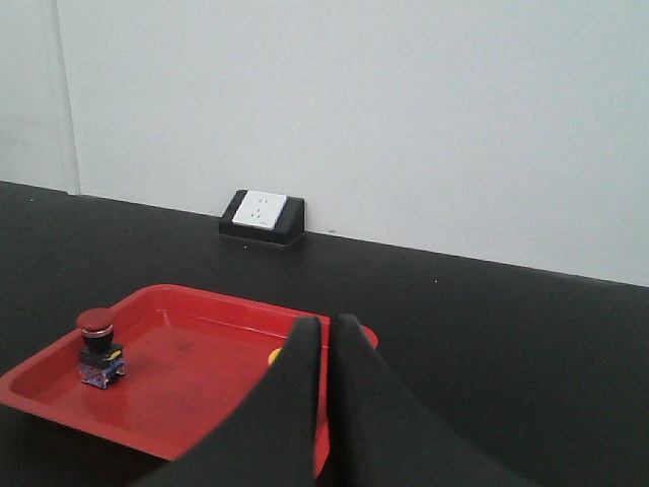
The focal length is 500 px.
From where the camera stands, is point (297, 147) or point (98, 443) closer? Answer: point (98, 443)
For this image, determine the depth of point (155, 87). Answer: ~100 cm
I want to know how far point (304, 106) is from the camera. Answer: ~91 cm
